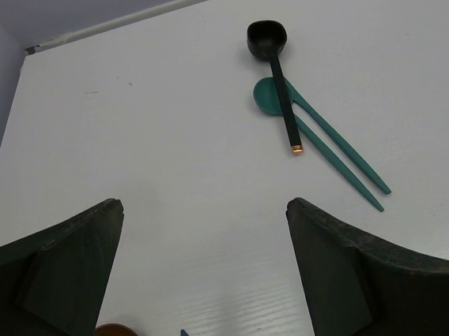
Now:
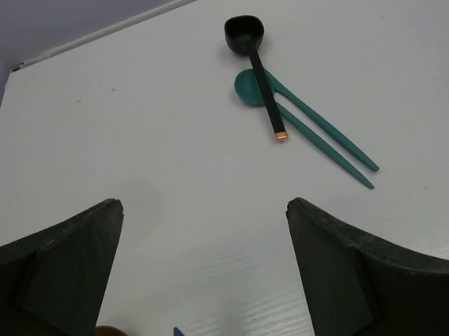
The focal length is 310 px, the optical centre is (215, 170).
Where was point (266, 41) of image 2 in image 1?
[288, 47]
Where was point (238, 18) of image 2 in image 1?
[261, 23]
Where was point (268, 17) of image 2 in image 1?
[291, 23]
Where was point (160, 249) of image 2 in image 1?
[171, 252]
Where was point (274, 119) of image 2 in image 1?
[291, 131]
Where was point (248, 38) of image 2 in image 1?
[270, 44]
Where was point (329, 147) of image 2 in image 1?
[343, 166]
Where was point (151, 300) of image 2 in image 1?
[159, 301]
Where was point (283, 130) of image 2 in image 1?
[299, 143]
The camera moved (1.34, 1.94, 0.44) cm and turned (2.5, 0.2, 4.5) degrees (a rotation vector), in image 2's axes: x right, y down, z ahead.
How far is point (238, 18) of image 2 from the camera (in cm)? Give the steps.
In image 1: (261, 23)
Lens distortion: small
With the camera's turn undone = (261, 23) rotated by (-2.5, -0.2, -4.5) degrees = (248, 36)
Parallax in y = 36 − 18 = 18 px
Pixels from centre = 36 − 170 = -134 px
Depth = (focal length × move down − pixels from centre × move ahead) ÷ parallax = (310 × 1.94 − (-134) × 0.44) ÷ 18 = (601.4 − (-58.96)) ÷ 18 = 660.36 ÷ 18 = 36.7 cm
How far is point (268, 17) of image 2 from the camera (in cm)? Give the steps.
In image 1: (291, 23)
Lens distortion: small
With the camera's turn undone = (291, 23) rotated by (-2.5, -0.2, -4.5) degrees = (277, 34)
Parallax in y = 34 − 17 = 17 px
Pixels from centre = 34 − 170 = -136 px
Depth = (focal length × move down − pixels from centre × move ahead) ÷ parallax = (310 × 1.94 − (-136) × 0.44) ÷ 17 = (601.4 − (-59.84)) ÷ 17 = 661.24 ÷ 17 = 38.9 cm
